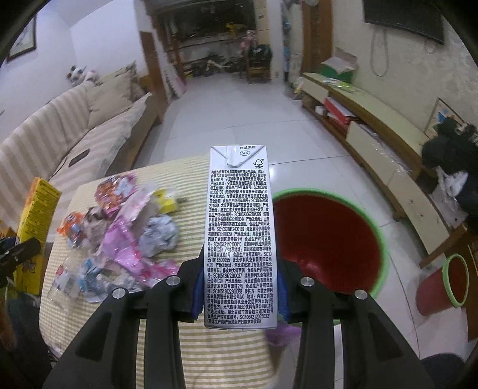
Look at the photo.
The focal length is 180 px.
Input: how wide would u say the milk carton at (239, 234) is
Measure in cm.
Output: Maybe 3.7 centimeters.
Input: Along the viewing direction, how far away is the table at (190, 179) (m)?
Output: 0.418 meters from the camera.
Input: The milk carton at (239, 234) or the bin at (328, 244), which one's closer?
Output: The milk carton sits closer.
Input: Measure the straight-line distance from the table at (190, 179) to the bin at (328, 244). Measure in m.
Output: Around 0.360 meters.
